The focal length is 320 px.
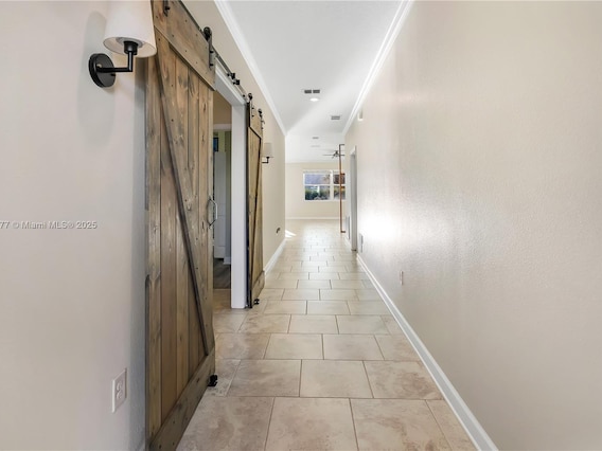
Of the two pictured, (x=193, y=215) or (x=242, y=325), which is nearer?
(x=193, y=215)

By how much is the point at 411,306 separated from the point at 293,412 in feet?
4.28

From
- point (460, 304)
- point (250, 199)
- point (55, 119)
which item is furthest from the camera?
point (250, 199)

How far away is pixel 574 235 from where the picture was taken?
0.93 metres

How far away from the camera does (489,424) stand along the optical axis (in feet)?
4.60

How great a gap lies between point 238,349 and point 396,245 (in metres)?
1.70

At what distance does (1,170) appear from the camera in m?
0.79

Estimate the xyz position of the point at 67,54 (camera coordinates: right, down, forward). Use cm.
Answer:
(-71, -52, 96)

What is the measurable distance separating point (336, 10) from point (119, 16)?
2.19 metres

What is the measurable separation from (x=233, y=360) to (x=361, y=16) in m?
3.02

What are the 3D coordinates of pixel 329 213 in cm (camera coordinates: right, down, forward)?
(128, -55, 1448)

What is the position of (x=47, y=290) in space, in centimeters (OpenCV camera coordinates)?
(-73, 19, 91)

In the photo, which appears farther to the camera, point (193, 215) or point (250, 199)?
point (250, 199)

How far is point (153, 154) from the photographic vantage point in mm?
1300

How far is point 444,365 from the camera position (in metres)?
1.90

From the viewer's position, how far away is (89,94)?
41.3 inches

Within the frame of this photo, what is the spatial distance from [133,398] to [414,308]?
1.97m

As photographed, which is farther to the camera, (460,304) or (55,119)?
(460,304)

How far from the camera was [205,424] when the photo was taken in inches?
65.7

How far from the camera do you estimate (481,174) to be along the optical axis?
144 centimetres

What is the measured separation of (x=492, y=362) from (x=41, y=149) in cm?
183

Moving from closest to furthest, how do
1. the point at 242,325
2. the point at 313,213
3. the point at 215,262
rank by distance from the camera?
the point at 242,325
the point at 215,262
the point at 313,213

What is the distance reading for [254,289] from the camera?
3553 millimetres
